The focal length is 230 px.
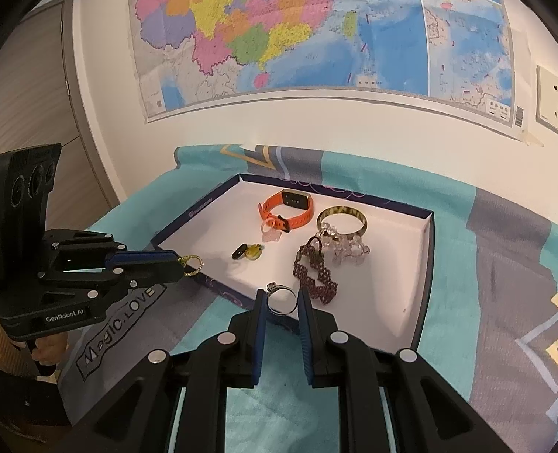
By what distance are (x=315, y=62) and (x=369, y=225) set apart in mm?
260

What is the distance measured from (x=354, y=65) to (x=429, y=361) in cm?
36.3

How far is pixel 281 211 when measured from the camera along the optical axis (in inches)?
12.19

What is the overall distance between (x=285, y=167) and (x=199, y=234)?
206 millimetres

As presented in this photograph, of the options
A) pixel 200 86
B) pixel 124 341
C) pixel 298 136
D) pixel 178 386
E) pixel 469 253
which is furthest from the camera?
pixel 200 86

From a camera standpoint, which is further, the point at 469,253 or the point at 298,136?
the point at 298,136

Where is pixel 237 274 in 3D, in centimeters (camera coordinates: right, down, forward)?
(-4.4, 5.0, 23.3)

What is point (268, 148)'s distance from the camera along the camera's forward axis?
1.355 feet

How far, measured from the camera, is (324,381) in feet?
0.209

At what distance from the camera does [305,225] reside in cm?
28.0

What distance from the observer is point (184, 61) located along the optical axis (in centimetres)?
39.4

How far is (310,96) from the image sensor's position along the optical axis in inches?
12.69

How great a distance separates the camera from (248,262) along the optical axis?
0.243 m

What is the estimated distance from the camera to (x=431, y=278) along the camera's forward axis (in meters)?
0.157

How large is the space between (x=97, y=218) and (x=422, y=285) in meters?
1.574

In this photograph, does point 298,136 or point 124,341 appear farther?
point 298,136

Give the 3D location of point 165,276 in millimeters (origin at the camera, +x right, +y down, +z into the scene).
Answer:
(-82, 35, 145)

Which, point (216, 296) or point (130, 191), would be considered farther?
point (130, 191)

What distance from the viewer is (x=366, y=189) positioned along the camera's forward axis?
0.335 meters

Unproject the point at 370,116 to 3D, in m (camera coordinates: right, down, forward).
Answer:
(0.135, -0.166, 0.289)

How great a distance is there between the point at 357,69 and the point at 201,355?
0.360 m

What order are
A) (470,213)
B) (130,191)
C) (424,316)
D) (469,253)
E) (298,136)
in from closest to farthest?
(424,316) < (469,253) < (470,213) < (298,136) < (130,191)

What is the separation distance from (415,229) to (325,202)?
124 mm
